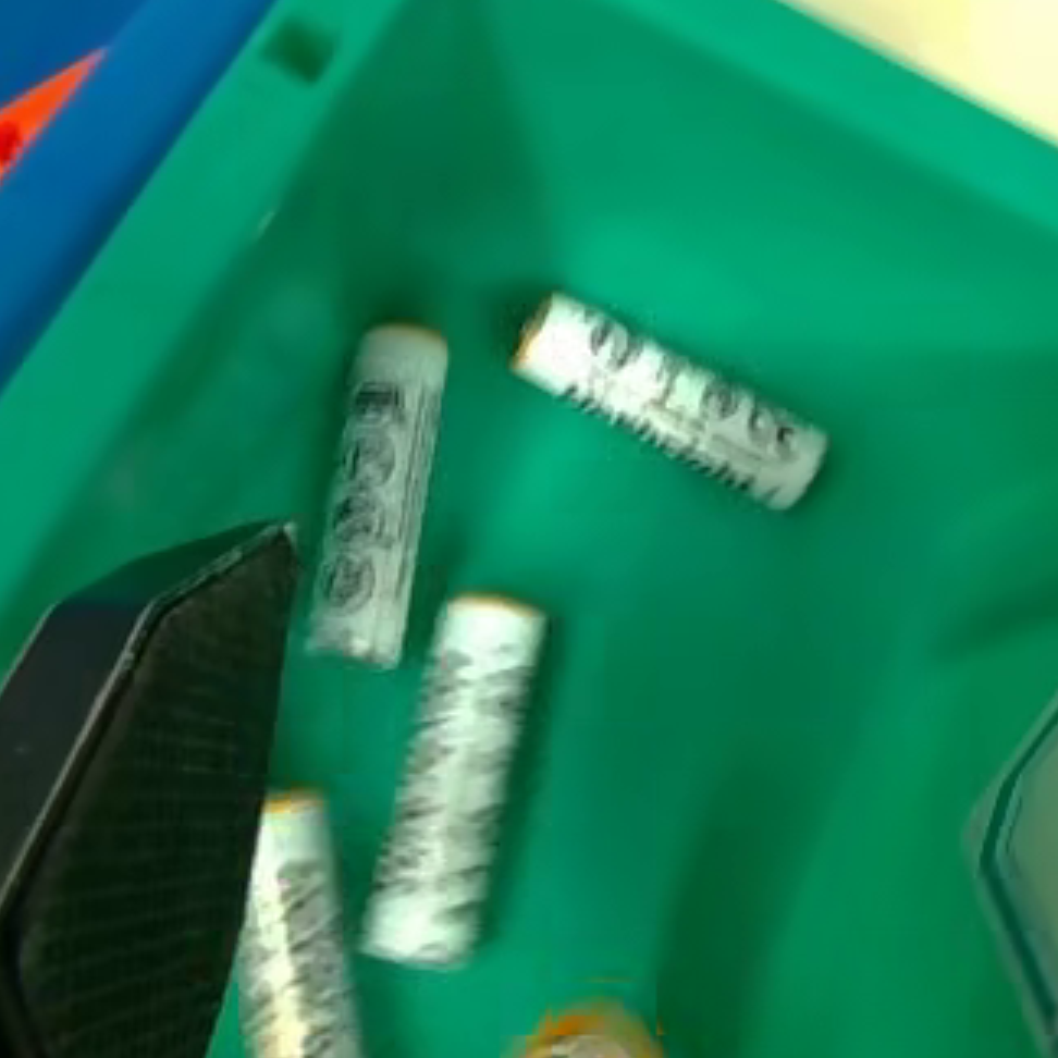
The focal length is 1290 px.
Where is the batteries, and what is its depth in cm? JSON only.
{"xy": [455, 769], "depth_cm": 18.2}
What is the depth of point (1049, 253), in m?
0.15
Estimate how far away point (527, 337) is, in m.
0.20
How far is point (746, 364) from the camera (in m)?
0.20
